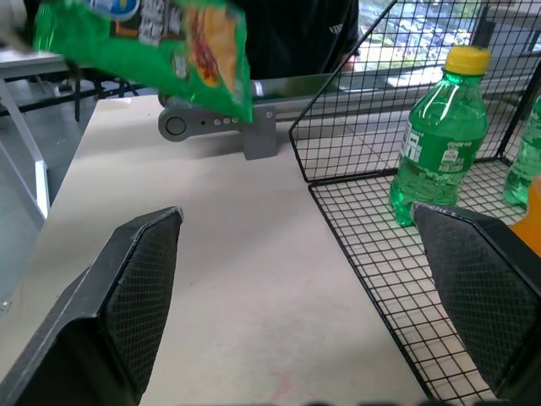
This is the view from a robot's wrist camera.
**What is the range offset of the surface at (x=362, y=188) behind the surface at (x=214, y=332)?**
Around 0.130 metres, I think.

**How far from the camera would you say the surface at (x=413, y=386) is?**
Somewhere near 0.201 metres.

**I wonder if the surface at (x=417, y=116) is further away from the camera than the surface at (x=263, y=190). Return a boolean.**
false

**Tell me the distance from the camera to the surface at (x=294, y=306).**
0.250 metres, roughly.

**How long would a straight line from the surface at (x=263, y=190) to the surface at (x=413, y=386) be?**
Straight line: 0.229 metres.

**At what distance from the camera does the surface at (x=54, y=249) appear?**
Depth: 0.308 metres.

